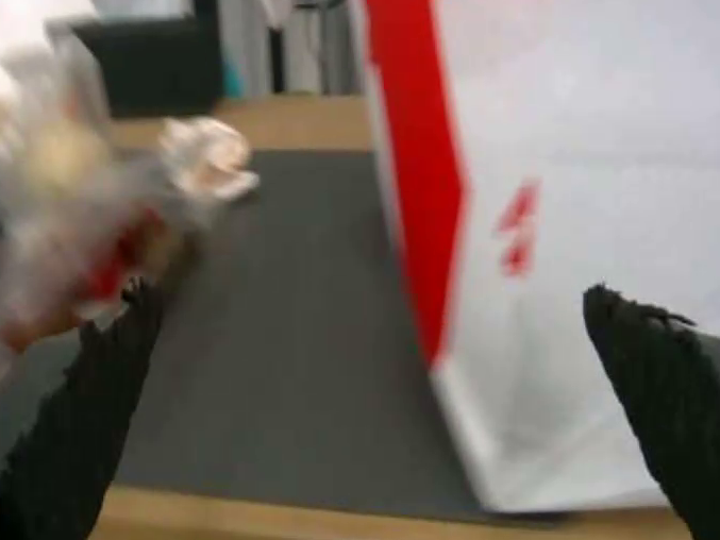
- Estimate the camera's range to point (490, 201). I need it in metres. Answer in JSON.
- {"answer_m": 0.17}
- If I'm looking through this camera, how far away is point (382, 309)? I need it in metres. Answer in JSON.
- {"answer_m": 0.31}
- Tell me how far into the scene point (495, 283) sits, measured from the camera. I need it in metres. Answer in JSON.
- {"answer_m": 0.18}
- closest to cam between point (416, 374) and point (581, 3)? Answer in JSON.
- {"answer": "point (581, 3)"}
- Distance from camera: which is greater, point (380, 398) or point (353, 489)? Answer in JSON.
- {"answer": "point (380, 398)"}
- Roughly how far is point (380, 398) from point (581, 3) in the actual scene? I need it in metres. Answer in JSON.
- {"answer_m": 0.15}
